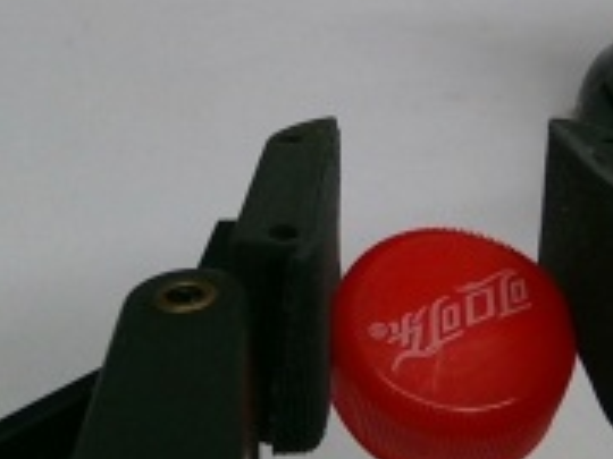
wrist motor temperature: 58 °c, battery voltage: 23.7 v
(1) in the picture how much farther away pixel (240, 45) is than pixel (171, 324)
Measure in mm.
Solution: Pixel (240, 45) sits 211 millimeters further back.
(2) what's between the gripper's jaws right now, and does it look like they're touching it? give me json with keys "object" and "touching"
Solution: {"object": "red bottle cap", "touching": true}
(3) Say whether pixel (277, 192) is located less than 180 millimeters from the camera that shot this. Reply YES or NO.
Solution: YES
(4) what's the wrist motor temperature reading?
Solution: 58 °c
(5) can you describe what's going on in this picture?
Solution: a dark gripper has its two jaws on either side of a red plastic cap with white writing on top. the background is a plain, pale grey surface. part of a dark rounded shape also shows at the right edge.
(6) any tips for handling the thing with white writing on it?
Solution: grip it evenly by its ridged sides and don't squeeze too hard, so the plastic doesn't slip or bend.
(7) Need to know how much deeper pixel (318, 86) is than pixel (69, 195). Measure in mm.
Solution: 45 millimeters.
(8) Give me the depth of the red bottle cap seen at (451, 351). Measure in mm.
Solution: The red bottle cap seen at (451, 351) sits about 89 millimeters away.
